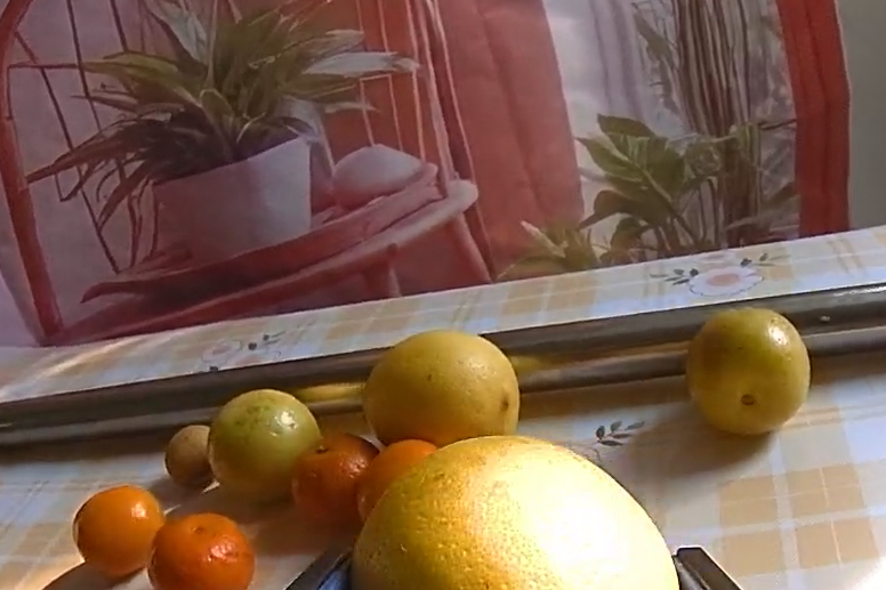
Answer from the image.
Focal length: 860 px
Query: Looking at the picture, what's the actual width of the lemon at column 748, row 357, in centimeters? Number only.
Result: 4.6
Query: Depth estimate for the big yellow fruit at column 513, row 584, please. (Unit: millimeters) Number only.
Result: 112
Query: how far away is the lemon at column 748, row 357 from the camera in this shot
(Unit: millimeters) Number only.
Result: 294
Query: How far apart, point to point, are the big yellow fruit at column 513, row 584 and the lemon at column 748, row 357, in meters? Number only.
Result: 0.203
